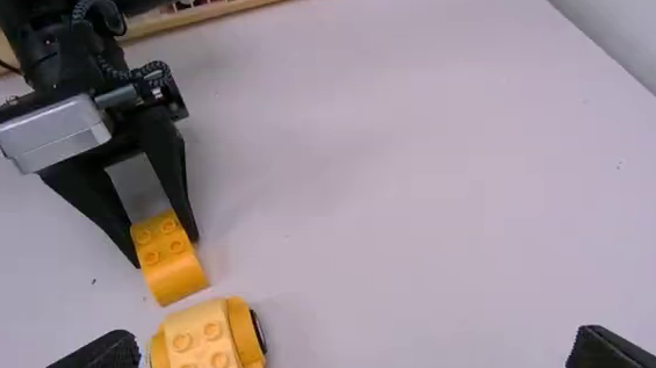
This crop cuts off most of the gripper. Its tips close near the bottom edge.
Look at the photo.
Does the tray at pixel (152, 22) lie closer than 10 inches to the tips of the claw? No.
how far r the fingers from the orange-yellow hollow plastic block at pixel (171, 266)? About 8.5 inches.
